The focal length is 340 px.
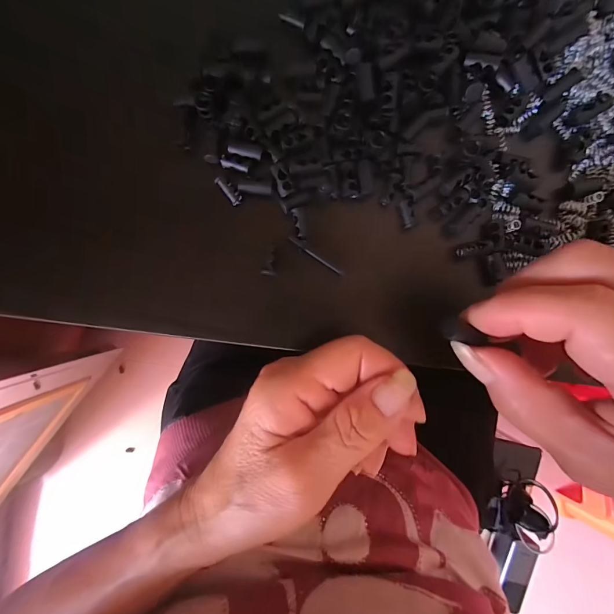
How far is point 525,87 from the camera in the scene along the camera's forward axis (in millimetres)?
189

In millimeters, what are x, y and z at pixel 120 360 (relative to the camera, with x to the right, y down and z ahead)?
(-536, 152, 965)

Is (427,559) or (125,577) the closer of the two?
(125,577)

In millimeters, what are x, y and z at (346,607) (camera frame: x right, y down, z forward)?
(22, 172, 193)

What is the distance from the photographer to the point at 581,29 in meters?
0.179

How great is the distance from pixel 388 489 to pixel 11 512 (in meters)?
1.193

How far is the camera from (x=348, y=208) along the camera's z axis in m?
0.194

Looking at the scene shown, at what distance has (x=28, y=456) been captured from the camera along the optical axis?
747 mm

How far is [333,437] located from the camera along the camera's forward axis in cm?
13.3

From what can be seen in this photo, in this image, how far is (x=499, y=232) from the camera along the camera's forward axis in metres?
0.187

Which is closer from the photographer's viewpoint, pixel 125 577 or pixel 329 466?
pixel 329 466

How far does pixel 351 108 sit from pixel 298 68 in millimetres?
36

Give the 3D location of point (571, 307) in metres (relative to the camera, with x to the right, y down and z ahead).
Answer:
(0.084, 0.000, 0.107)

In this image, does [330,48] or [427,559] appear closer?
[330,48]

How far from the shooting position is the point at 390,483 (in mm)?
285

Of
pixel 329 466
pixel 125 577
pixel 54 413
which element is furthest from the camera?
pixel 54 413

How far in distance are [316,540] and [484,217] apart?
0.246 metres

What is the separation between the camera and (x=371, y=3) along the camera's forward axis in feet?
0.576

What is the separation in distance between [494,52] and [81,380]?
833 mm

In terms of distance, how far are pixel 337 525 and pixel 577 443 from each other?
0.188m

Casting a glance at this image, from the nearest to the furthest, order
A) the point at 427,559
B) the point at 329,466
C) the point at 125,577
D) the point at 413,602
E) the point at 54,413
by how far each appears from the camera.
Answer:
the point at 329,466 → the point at 125,577 → the point at 413,602 → the point at 427,559 → the point at 54,413

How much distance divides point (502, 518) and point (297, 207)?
0.656 m

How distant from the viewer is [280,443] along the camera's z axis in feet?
0.459
